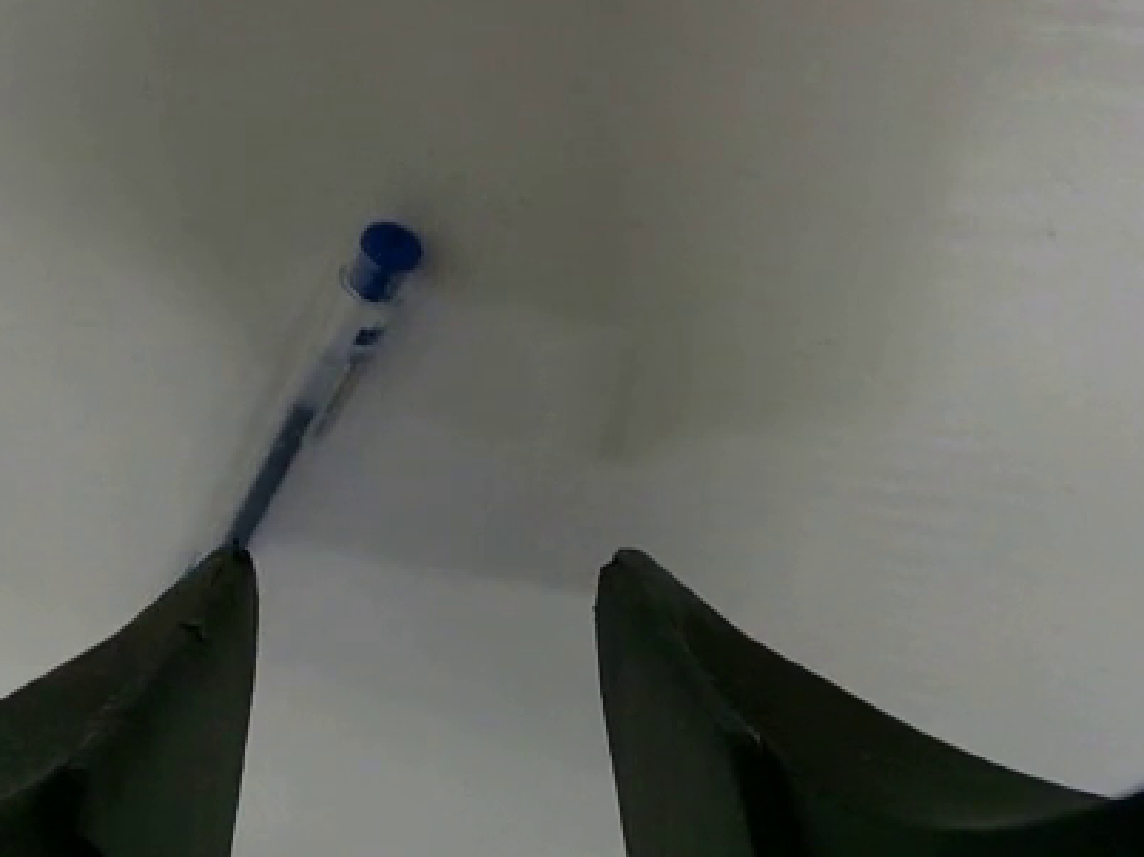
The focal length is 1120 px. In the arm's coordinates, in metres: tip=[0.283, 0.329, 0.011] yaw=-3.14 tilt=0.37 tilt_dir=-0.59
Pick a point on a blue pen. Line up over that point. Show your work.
Blue pen: at (374, 277)
Spot straight below the gripper: (480, 448)
Offset right in the picture ≈ -0.015 m
Offset up in the picture ≈ 0.029 m
Picture right, in the arm's axes = (cos(yaw), sin(yaw)) = (cos(-3.14), sin(-3.14)) = (-1.000, -0.002)
Picture up, in the arm's axes = (-sin(yaw), cos(yaw)) = (0.002, -1.000)
Move = offset right × picture right + offset up × picture up = -0.015 × (-1.000, -0.002) + 0.029 × (0.002, -1.000) = (0.015, -0.029) m
Target = tip + move = (0.283, 0.329) + (0.015, -0.029) = (0.298, 0.300) m
Distance to move = √(0.015² + (-0.029)²) = 0.033 m
Lined up before moving (within 0.02 m)? 0.033 ≥ 0.02, so no
